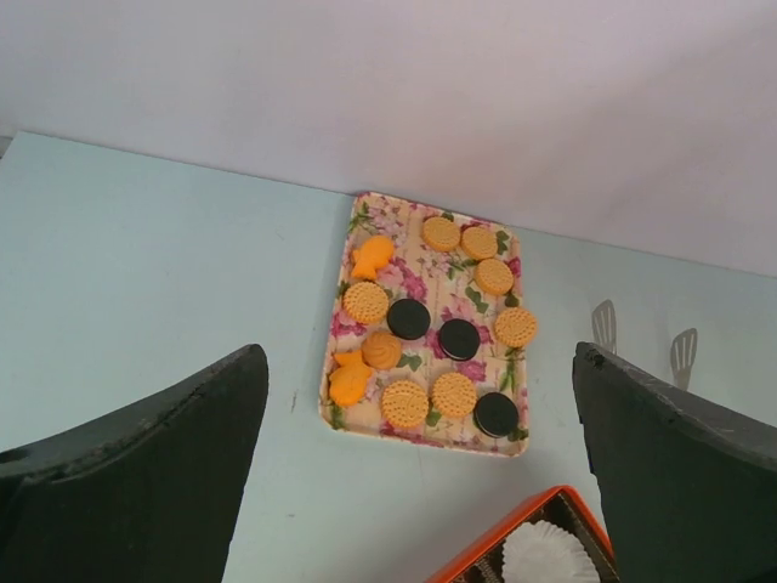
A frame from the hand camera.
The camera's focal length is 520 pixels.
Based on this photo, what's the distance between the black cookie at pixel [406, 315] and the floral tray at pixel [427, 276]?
70 millimetres
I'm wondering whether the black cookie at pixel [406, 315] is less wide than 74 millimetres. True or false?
true
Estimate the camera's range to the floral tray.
605 millimetres
